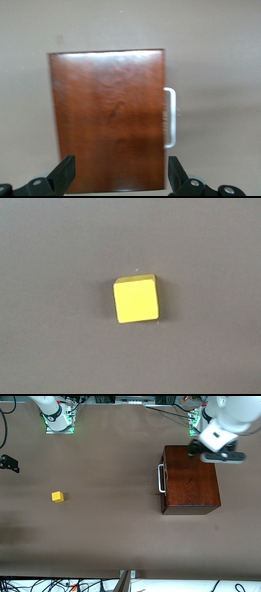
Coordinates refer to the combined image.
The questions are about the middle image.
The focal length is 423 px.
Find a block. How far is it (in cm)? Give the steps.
Location: (137, 301)
Opposite edges: (134, 275), (138, 321)
Size in the image = sqrt((138 - 134)^2 + (321 - 275)^2) = 46 px
Real size ≈ 5.8 cm
Depth = focal length * real size / size in the image = 423 * 5.8 / 46 = 53.3 cm
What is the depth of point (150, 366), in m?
0.58
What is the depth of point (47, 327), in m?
0.57
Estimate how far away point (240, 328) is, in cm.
56.5
